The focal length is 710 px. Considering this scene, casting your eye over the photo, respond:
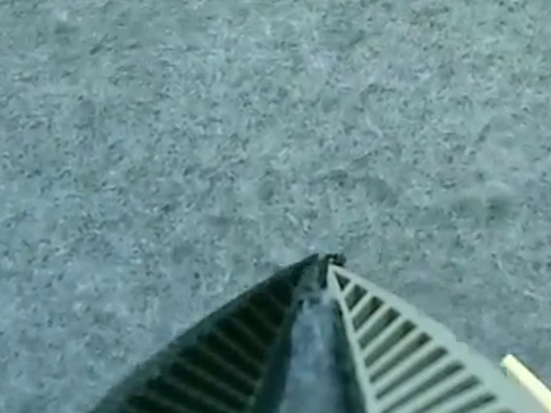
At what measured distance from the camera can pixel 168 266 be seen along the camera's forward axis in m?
0.181

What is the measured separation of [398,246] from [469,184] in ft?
0.072

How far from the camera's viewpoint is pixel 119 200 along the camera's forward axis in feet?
0.624

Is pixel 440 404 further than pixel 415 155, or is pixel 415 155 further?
pixel 415 155

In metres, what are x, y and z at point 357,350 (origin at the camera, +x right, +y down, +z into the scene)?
(0.013, 0.023, 0.114)

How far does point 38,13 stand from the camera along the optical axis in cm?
21.8

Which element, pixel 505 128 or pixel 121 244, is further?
pixel 121 244

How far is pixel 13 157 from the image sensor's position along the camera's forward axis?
0.670 ft

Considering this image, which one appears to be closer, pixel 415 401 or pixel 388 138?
pixel 415 401

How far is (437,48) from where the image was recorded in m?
0.176

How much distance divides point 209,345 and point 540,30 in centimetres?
11.5

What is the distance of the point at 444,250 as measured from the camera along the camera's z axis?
0.161 metres

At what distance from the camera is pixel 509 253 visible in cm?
15.6

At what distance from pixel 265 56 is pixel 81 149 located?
5.6 centimetres

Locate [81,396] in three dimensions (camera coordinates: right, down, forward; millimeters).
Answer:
(-45, 45, 178)

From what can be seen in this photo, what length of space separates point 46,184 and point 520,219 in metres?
0.123

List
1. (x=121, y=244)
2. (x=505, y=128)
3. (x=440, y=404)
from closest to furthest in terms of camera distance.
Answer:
1. (x=440, y=404)
2. (x=505, y=128)
3. (x=121, y=244)

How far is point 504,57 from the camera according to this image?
17.0cm

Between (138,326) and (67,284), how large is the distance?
0.91 inches

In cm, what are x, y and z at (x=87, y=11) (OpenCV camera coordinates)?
(-5.5, -5.7, 21.3)

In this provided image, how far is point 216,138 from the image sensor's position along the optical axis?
0.614ft

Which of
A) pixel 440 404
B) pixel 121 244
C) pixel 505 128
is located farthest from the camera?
pixel 121 244

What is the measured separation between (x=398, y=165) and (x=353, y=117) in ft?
0.057
